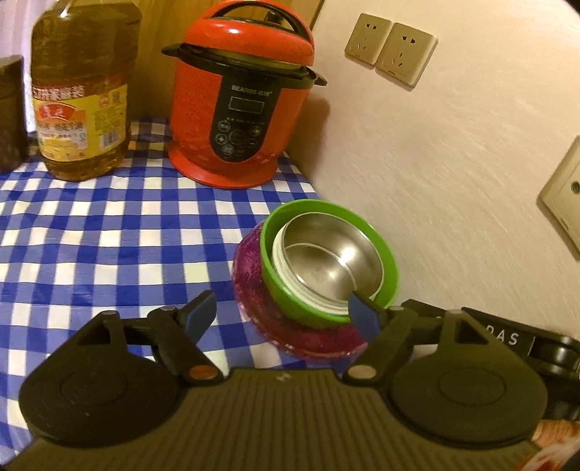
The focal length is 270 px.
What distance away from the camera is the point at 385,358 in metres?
0.066

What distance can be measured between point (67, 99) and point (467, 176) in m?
0.489

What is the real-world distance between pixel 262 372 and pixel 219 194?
369mm

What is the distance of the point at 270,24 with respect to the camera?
1.034 ft

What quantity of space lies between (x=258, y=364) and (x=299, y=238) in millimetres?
139

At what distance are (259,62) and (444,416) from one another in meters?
0.363

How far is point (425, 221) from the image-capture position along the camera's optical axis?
30.8 cm

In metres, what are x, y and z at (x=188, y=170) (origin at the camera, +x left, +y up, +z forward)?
(0.148, 0.093, 0.403)

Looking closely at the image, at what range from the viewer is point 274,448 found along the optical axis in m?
0.038

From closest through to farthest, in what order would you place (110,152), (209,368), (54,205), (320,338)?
(209,368), (320,338), (54,205), (110,152)

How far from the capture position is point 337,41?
405 mm

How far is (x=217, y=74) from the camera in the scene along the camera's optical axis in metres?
0.283

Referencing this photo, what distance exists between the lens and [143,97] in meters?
0.439

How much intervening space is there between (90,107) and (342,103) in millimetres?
391

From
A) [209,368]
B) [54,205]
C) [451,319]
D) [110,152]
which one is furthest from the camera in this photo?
[110,152]

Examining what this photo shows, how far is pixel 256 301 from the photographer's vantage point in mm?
256

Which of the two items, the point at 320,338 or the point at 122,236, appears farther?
the point at 122,236

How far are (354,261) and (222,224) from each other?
0.183m

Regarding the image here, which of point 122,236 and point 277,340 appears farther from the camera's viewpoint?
point 122,236

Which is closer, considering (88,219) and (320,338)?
(320,338)

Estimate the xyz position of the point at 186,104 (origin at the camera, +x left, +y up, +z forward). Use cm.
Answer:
(13.2, 17.0, 32.7)

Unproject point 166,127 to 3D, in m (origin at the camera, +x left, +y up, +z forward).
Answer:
(0.233, 0.205, 0.483)

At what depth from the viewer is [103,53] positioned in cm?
22.6
